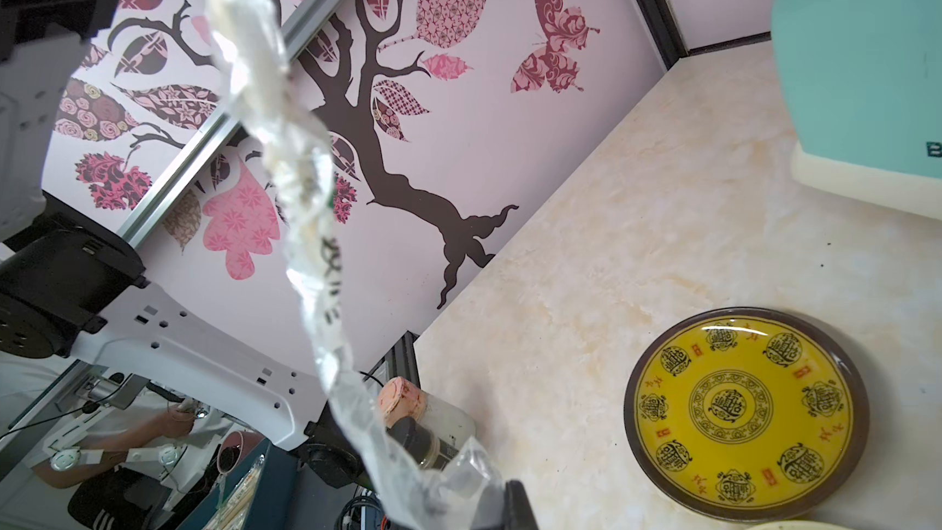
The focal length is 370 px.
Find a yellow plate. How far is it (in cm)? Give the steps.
Position in the image: (747, 407)
Opposite edges: (746, 308), (746, 521)
Span in the image = 521 - 308 = 213 px
Actual span ~ 14.4 cm
Depth = focal length * actual span / span in the image = 370 * 14.4 / 213 = 25.0 cm
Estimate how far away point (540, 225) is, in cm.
65.1
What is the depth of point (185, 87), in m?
0.520
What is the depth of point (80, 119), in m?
0.499
